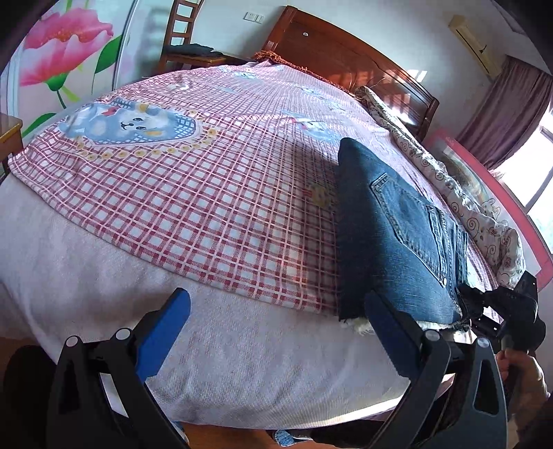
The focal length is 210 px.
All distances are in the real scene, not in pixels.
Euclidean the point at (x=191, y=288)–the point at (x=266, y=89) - 60.7 centimeters
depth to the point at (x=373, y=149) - 55.5 centimeters
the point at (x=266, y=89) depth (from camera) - 52.0 centimeters
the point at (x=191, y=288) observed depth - 11.2 centimeters
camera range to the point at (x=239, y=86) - 42.3 centimeters
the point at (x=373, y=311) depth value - 9.6 centimeters
